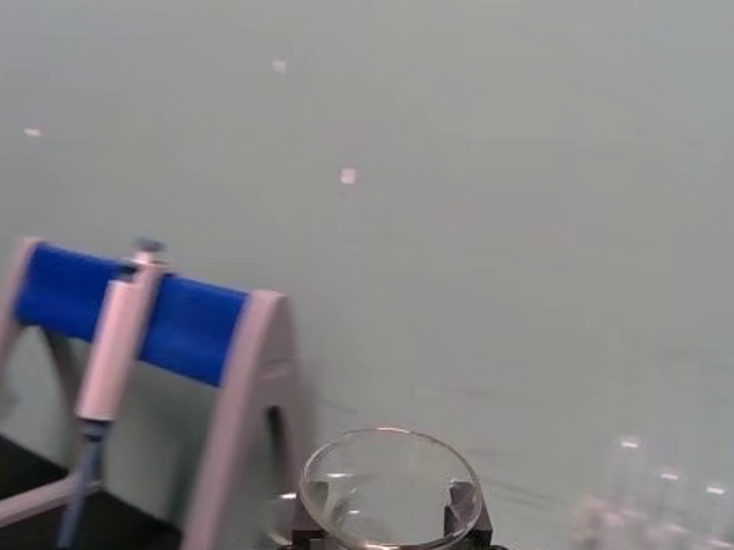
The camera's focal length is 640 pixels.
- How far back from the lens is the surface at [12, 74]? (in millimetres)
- 733 mm
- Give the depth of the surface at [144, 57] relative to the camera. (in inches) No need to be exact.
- 24 in
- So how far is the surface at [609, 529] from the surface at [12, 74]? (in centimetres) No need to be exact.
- 76 cm
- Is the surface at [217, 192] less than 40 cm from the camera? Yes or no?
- no
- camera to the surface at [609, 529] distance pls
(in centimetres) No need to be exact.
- 41 cm
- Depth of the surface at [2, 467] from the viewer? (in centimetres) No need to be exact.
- 70 cm
